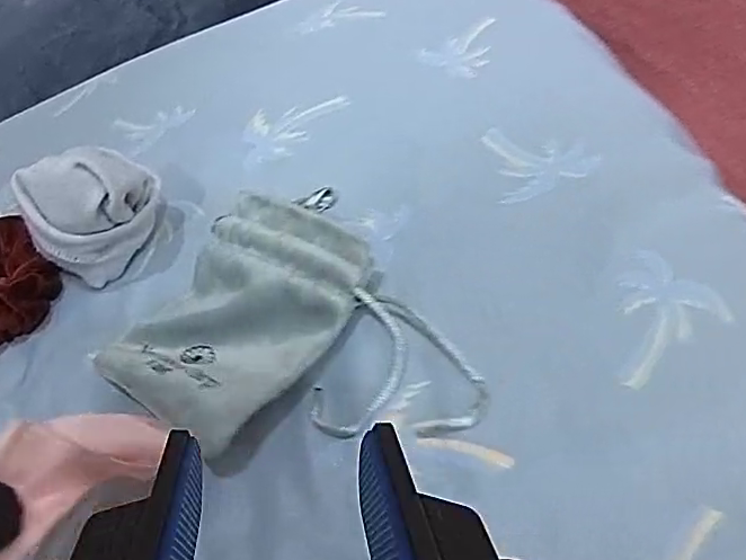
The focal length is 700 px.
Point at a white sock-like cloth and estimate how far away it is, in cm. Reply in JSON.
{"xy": [94, 206], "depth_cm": 25.8}
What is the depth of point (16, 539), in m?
0.176
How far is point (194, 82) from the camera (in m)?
0.379
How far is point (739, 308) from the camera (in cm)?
19.1
